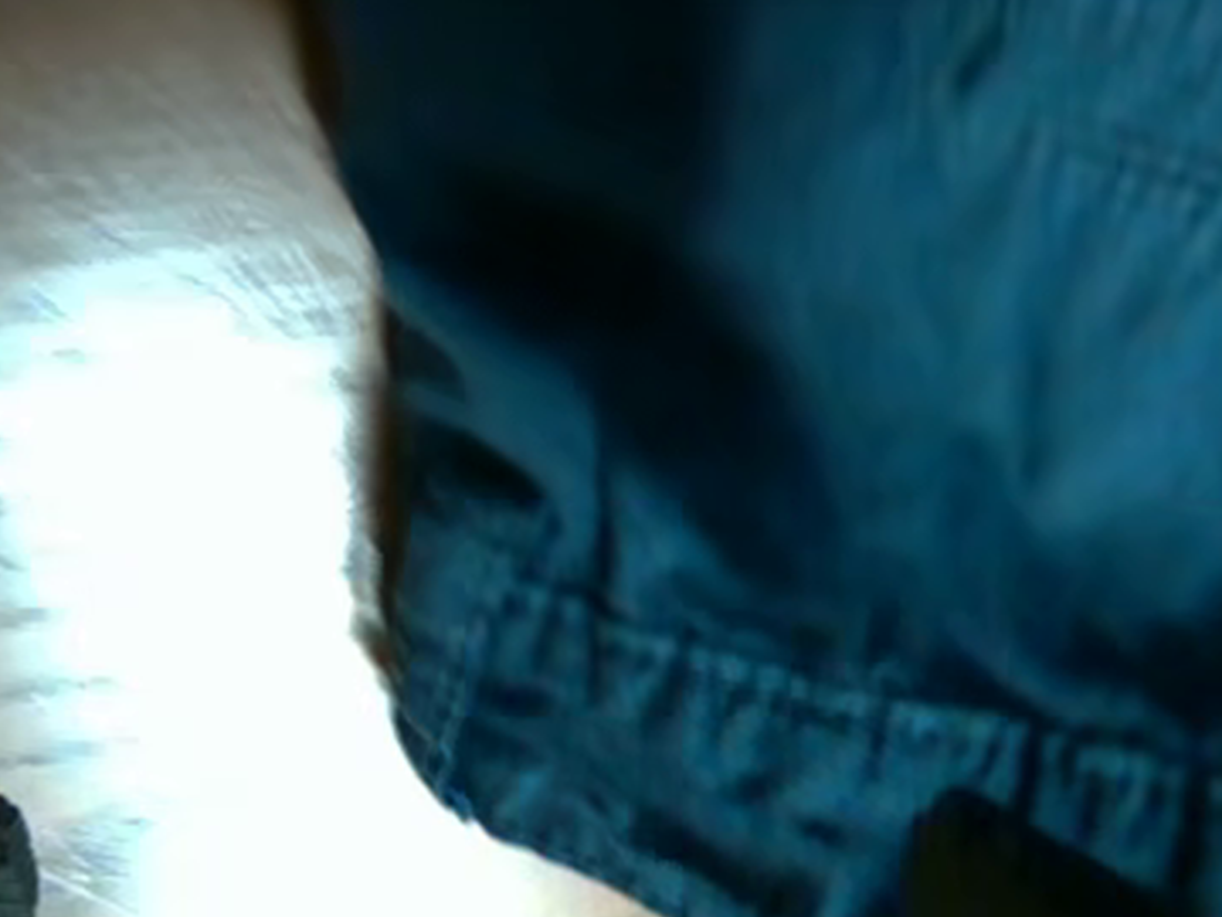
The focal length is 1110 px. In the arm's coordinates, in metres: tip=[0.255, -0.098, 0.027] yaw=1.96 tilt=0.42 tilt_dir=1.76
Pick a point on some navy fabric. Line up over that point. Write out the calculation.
Navy fabric: pixel (952, 185)
Going straight down, the gripper lands at: (329, 594)
Gap right in the picture ≈ 0.064 m
Gap up in the picture ≈ 0.045 m
Picture right, in the arm's axes = (cos(yaw), sin(yaw)) = (cos(1.96), sin(1.96)) = (-0.379, 0.925)
Picture up, in the arm's axes = (-sin(yaw), cos(yaw)) = (-0.925, -0.379)
Move = gap right × picture right + gap up × picture up = 0.064 × (-0.379, 0.925) + 0.045 × (-0.925, -0.379) = (-0.066, 0.042) m
New position = tip + move = (0.255, -0.098) + (-0.066, 0.042) = (0.189, -0.056) m
Distance to move = √((-0.066)² + 0.042²) = 0.078 m
Already lined up (within 0.02 m)? 0.078 ≥ 0.02, so no
